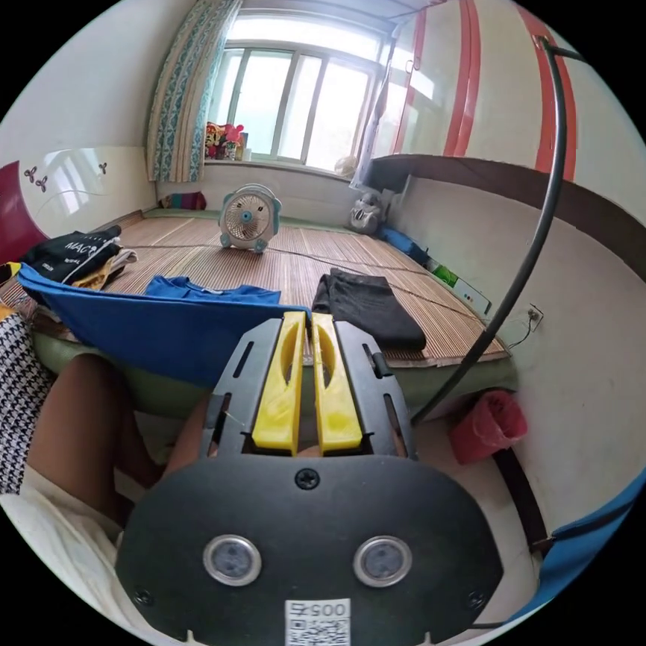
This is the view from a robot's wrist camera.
The point at (x=208, y=283) is at a depth of six hundred nineteen millimetres.
Seen from the camera, the point at (x=311, y=141) lies at a depth of one thousand five hundred forty millimetres.
The point at (x=205, y=226) lies at roughly one thousand one hundred twenty-six millimetres from the camera.
Looking through the camera, the point at (x=436, y=268) is about one thousand three hundred twenty-five millimetres away.
By my estimate, the point at (x=267, y=427) is sixty-three millimetres from the camera.
The extra depth of the point at (x=389, y=185) over the point at (x=254, y=215) is six hundred ninety-one millimetres.
